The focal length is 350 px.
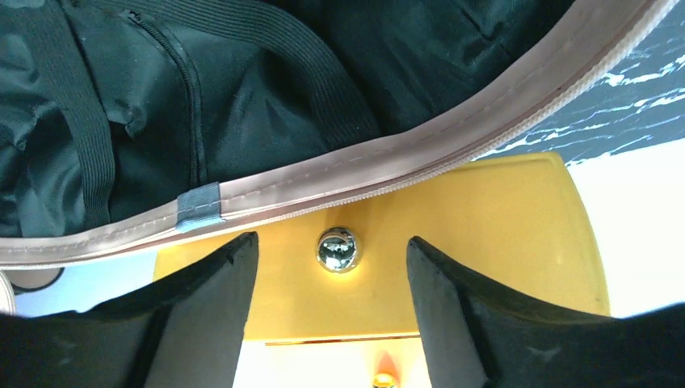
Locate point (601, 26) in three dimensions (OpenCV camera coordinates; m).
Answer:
(0.062, -0.040, 0.081)

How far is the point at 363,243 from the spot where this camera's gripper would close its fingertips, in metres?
0.033

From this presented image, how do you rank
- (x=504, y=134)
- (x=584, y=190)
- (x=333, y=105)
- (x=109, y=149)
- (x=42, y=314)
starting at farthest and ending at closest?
1. (x=584, y=190)
2. (x=42, y=314)
3. (x=109, y=149)
4. (x=333, y=105)
5. (x=504, y=134)

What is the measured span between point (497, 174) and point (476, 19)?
0.278 feet

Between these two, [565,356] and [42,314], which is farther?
[42,314]

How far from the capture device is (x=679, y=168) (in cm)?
40.8

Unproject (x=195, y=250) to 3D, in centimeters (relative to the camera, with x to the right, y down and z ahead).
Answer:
(-7.9, 3.0, 19.5)

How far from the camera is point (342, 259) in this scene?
0.563 feet

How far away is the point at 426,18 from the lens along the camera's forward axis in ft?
0.391

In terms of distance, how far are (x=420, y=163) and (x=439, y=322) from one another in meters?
0.058

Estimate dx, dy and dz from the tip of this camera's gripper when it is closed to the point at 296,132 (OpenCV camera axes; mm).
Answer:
(-16, -48, 11)

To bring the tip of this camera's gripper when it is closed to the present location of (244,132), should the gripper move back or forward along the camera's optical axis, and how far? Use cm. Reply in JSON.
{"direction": "forward", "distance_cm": 2.7}

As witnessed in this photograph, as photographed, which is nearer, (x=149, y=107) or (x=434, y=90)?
(x=434, y=90)

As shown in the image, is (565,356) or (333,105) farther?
(333,105)

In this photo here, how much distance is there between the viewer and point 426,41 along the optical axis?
0.403 ft

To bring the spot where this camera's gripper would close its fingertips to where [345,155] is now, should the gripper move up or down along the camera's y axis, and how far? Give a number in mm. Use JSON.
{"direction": "up", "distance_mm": 35}

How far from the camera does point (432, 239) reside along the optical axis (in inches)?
6.70

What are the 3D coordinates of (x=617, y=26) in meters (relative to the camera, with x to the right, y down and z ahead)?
(0.064, -0.039, 0.079)

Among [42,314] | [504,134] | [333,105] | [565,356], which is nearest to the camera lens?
[565,356]

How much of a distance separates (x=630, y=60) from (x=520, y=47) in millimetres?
219

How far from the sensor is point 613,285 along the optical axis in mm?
411

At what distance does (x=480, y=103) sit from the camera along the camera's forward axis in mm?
116

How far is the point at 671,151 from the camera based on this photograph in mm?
390

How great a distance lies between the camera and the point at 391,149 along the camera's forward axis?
13.8cm

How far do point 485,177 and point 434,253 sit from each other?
7.6 cm

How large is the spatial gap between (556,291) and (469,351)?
0.102 m

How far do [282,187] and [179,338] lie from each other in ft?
0.306
